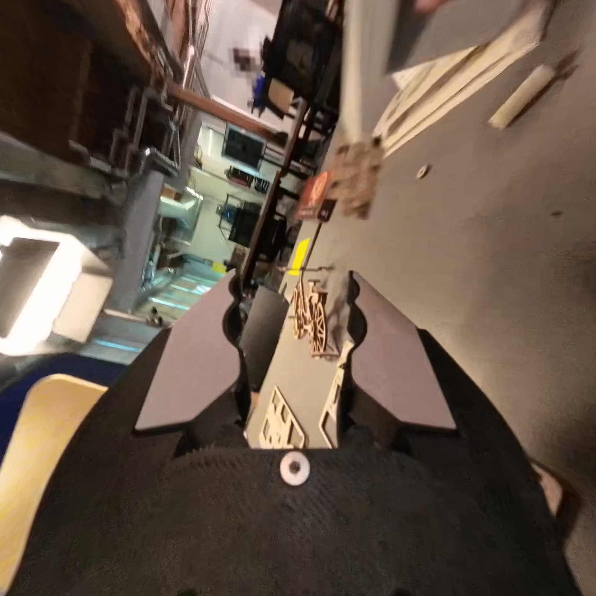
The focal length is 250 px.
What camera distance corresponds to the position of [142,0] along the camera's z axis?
114.24 inches

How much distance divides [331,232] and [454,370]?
1.117 ft

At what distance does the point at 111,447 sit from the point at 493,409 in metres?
0.09

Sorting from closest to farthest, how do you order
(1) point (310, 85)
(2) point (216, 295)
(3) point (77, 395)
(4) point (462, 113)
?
(2) point (216, 295) < (4) point (462, 113) < (3) point (77, 395) < (1) point (310, 85)

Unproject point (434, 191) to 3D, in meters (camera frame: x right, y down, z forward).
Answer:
(0.105, -0.082, 0.192)

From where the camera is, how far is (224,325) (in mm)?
93

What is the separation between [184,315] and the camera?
0.10 meters

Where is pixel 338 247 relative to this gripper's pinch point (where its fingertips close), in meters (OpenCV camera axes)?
(0.056, -0.055, 0.196)

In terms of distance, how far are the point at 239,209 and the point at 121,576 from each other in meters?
3.40

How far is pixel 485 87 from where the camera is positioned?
0.17m

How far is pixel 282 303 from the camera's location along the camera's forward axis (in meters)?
0.58

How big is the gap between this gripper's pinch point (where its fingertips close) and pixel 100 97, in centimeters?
523.5

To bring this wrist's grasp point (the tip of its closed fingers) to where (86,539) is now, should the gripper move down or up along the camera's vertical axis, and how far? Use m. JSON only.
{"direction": "down", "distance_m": 0.057}

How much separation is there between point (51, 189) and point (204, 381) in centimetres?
457.8

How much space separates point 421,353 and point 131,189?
17.863ft

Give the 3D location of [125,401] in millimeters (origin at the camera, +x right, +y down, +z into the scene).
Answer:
(-46, 28, 66)

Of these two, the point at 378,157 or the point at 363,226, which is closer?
the point at 378,157

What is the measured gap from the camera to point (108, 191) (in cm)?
377.3

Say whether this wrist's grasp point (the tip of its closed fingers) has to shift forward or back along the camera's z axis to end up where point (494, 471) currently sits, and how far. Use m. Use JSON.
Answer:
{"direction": "back", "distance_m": 0.099}

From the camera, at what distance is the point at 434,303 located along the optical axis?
160 mm

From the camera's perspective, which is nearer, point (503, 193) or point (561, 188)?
point (561, 188)

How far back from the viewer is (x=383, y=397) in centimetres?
6.8

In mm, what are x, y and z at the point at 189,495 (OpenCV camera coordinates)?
(-20, 37, 46)

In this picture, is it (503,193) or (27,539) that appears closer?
(27,539)

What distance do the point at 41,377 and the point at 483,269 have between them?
7.980ft

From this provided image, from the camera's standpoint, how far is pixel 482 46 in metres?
0.17

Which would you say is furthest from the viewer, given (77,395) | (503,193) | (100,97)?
(100,97)
